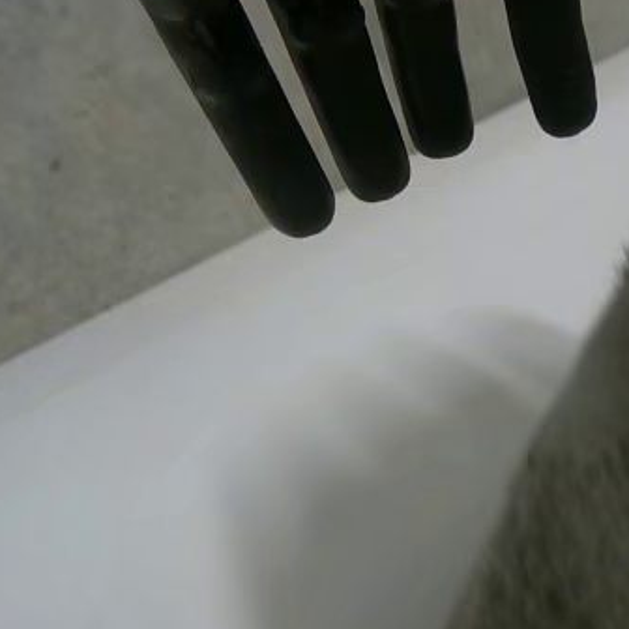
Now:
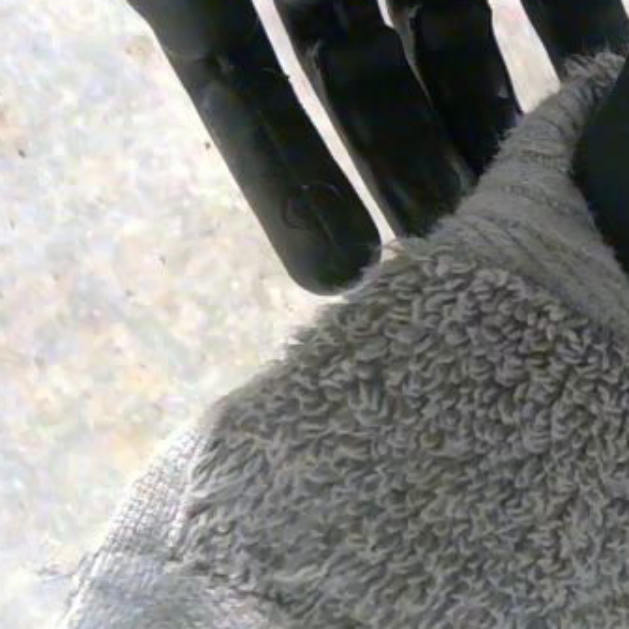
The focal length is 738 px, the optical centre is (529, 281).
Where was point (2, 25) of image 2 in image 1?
out of view
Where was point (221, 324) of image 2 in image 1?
out of view
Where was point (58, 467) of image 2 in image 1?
out of view
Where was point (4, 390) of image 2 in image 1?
out of view
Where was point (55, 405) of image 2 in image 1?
out of view
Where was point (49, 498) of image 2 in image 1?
out of view
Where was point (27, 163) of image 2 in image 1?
out of view
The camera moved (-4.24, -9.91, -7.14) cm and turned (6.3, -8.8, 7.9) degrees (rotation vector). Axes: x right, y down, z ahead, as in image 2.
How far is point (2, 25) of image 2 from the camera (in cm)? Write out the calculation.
Match in image 1: out of view, so can't triangulate
Depth by eye ≈ 51.4 cm
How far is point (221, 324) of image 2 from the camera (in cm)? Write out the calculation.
Match in image 1: out of view, so can't triangulate
Depth by eye ≈ 57.1 cm
